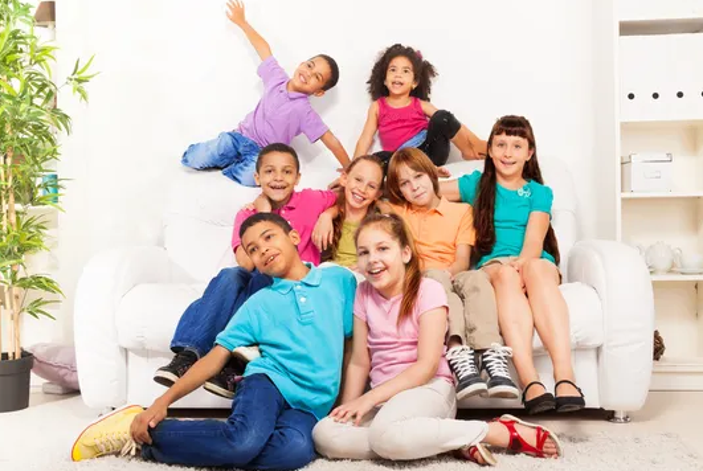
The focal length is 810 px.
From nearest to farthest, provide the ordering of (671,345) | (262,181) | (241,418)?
(241,418) < (262,181) < (671,345)

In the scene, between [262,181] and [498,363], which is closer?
[498,363]

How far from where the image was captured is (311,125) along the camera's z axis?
3.26 meters

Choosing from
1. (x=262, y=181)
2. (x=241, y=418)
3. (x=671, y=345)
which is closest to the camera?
(x=241, y=418)

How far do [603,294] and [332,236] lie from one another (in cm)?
88

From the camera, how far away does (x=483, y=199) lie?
271 centimetres

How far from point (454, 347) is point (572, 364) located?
16.5 inches

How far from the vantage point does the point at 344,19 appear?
3451 millimetres

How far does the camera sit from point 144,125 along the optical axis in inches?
138

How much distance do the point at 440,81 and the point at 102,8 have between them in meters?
1.49

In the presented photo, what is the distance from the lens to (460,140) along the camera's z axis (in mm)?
3216

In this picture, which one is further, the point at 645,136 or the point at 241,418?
the point at 645,136

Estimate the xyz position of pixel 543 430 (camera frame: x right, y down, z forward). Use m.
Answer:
(0.48, 0.49, 2.02)

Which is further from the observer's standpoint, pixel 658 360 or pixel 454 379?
pixel 658 360

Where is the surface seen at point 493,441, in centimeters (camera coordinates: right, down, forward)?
(35, 51, 200)

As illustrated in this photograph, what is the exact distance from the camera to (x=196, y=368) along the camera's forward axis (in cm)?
204

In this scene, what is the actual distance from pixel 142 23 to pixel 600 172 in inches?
79.9

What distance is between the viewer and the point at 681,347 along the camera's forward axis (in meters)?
3.25

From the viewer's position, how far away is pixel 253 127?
129 inches

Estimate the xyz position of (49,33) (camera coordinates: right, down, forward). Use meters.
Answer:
(-1.29, -0.86, 3.44)

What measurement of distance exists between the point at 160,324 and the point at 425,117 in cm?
141

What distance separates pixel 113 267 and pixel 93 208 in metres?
1.05

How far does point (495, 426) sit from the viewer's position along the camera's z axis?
6.63 ft
